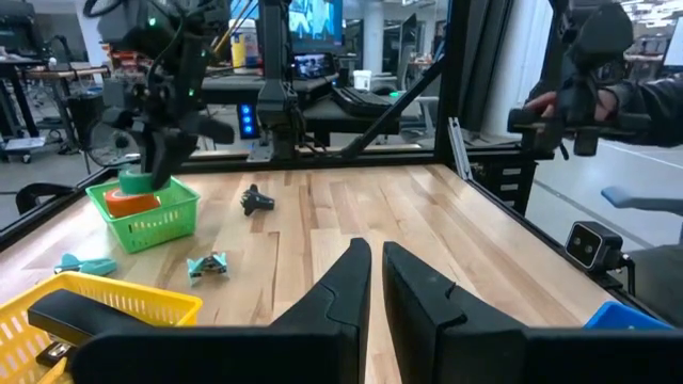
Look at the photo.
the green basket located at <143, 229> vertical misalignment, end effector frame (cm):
down 13.7
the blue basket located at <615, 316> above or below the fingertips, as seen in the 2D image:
below
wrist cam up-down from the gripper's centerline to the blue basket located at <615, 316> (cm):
down 11.4
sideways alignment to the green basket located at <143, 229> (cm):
left 27.0
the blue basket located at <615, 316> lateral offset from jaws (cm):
right 18.9
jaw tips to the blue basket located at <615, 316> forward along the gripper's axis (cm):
11.1
